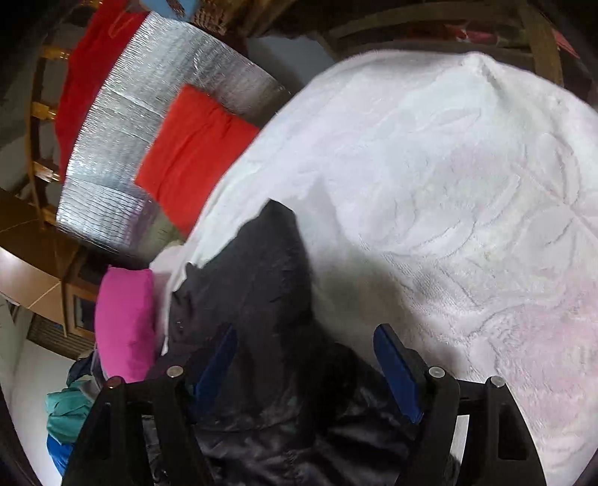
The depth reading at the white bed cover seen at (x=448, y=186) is 14 cm.
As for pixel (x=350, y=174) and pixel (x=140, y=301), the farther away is pixel (x=140, y=301).
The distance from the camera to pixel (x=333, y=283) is 19 cm.
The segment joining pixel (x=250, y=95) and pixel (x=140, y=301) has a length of 72 cm.
